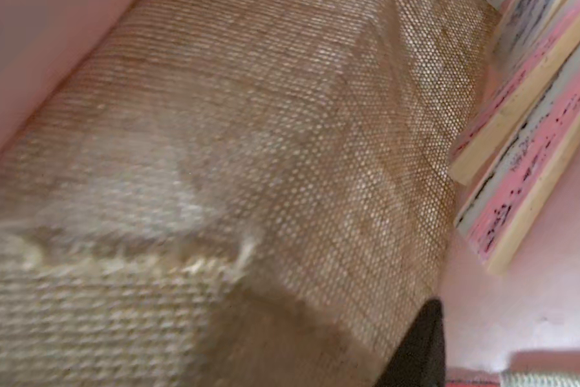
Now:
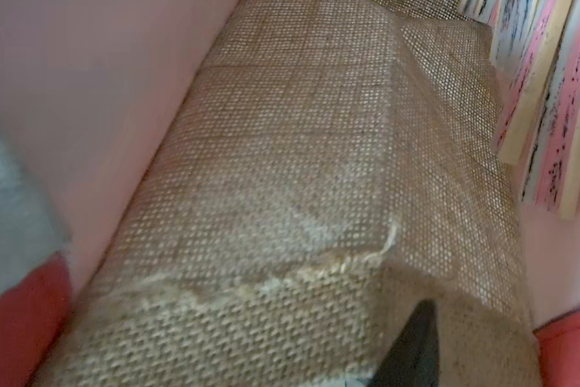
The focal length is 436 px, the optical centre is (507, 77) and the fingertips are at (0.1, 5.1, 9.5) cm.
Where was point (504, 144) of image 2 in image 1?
[461, 157]
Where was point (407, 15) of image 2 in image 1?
out of view
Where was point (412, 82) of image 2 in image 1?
[383, 50]
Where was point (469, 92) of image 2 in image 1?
[448, 78]
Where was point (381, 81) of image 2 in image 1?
[346, 40]
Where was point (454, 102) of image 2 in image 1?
[426, 84]
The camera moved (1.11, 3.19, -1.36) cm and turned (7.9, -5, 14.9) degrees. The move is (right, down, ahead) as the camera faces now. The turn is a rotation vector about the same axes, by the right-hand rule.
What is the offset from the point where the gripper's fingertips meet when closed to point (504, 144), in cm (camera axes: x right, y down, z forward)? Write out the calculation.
Same point in image 1: (461, 157)
Lens distortion: small
Without the rotation = (461, 157) rotated by (-7.9, 5, -14.9) degrees = (529, 225)
Disparity in y = 225 − 144 = 81 px
Pixels from centre = 225 − 77 = 148 px
Depth = (focal length × move down − pixels from centre × move ahead) ÷ disparity = (436 × 3.19 − 148 × (-1.36)) ÷ 81 = (1390.84 − (-201.28)) ÷ 81 = 1592.12 ÷ 81 = 19.7 cm
Right of the camera ≈ -0.1 cm
Down from the camera ≈ 2.8 cm
Offset = (right, down, depth) − fingertips = (-0.1, 2.8, 19.7) − (0.1, 5.1, 9.5) = (-0.2, -2.3, 10.2) cm
Is that point where the fingertips would close? no
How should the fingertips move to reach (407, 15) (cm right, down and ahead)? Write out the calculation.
Same point in image 1: out of view, so can't triangulate
Estimated depth ≈ 24.7 cm
Right of the camera ≈ -5.7 cm
Down from the camera ≈ -3.3 cm
Offset = (right, down, depth) − fingertips = (-5.7, -3.3, 24.7) − (0.1, 5.1, 9.5) = (-5.8, -8.4, 15.2) cm
Is that point where the fingertips would close? no
